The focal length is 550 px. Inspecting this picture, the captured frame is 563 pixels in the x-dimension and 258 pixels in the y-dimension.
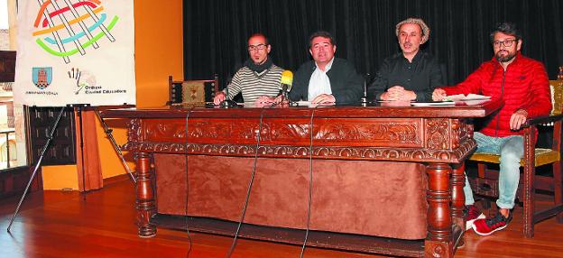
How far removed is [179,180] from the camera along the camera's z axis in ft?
10.1

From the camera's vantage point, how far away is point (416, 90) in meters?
3.43

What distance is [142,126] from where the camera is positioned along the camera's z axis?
302 centimetres

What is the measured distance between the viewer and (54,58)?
3.74 m

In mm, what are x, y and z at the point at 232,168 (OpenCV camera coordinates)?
(-258, 206, 2898)

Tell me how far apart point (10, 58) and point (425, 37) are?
3174 mm

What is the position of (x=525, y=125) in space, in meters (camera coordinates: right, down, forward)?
(1.30, -0.02, 2.94)

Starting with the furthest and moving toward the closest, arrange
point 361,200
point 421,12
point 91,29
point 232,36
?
point 232,36 > point 421,12 > point 91,29 > point 361,200

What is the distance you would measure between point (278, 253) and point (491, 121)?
1531 mm

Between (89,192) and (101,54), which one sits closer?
(101,54)

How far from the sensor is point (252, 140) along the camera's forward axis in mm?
2699

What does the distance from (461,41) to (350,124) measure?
2260mm

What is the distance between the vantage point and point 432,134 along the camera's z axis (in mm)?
2305

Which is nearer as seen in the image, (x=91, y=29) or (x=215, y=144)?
(x=215, y=144)

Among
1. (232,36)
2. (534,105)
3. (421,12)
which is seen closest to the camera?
(534,105)

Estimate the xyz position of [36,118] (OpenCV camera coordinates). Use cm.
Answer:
(-203, -9, 457)

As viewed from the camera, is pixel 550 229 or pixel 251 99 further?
pixel 251 99

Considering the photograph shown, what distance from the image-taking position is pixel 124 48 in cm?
369

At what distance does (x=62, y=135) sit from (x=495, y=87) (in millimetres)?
3442

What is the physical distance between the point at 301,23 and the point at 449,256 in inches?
121

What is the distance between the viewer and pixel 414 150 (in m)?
2.34

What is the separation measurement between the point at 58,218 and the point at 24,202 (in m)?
0.71

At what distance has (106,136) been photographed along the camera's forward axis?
16.0ft
